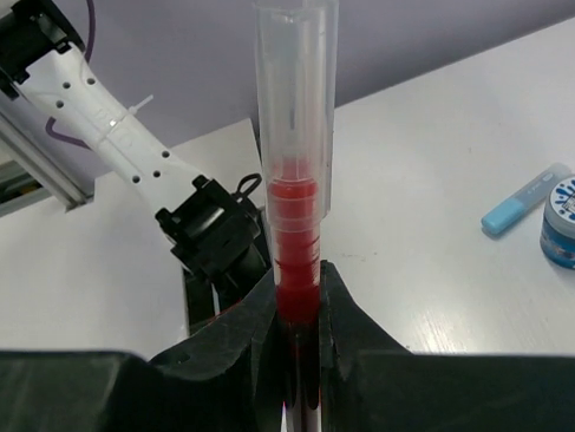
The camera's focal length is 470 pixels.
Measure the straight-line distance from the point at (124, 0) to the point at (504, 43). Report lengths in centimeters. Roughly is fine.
57 cm.
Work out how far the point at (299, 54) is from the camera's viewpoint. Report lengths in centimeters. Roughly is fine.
7 cm.
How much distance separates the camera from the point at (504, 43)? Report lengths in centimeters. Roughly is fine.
72 cm.
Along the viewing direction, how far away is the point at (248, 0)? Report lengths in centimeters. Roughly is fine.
61 cm.
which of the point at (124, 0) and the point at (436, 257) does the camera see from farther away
The point at (124, 0).
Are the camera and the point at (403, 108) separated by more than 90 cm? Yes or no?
No.
